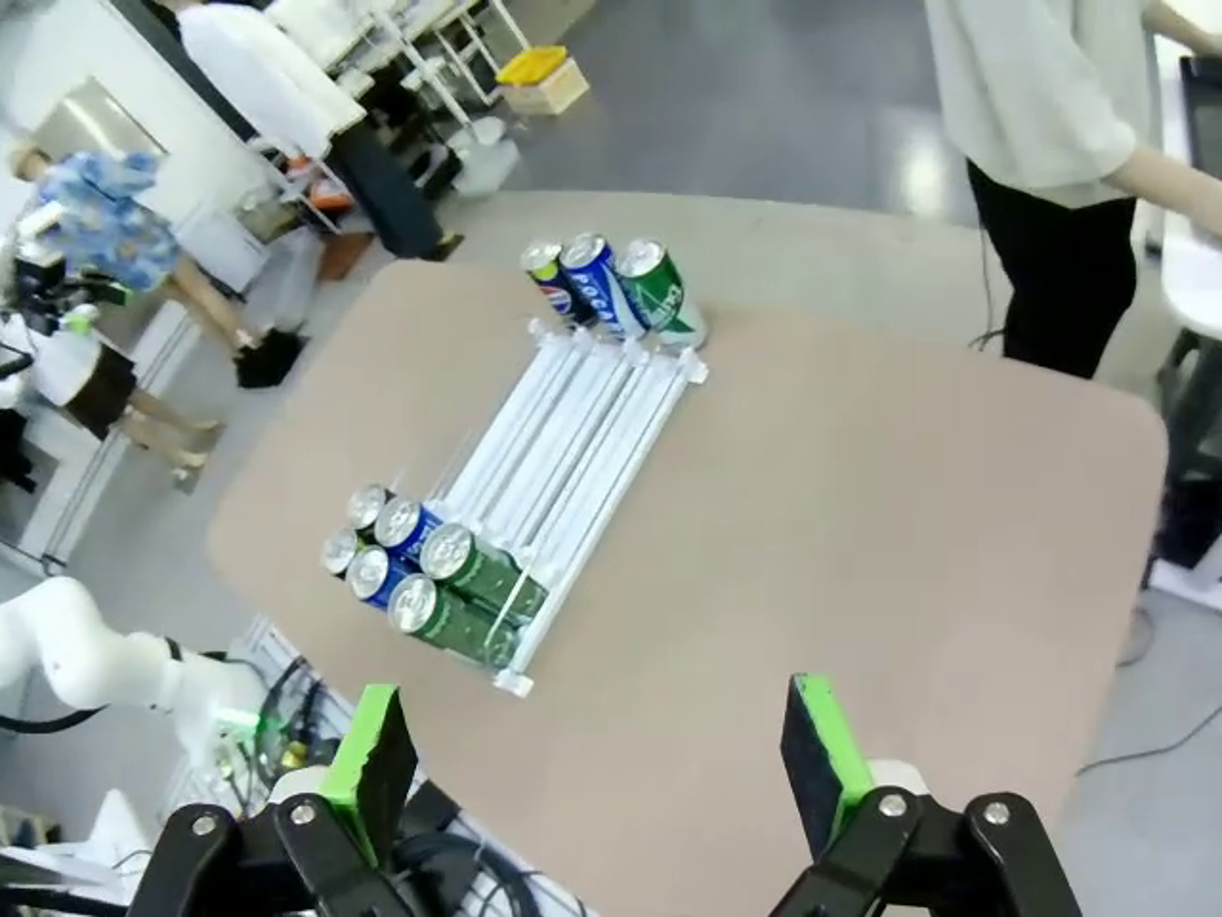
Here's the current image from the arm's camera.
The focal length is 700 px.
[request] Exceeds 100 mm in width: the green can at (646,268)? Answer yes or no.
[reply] no
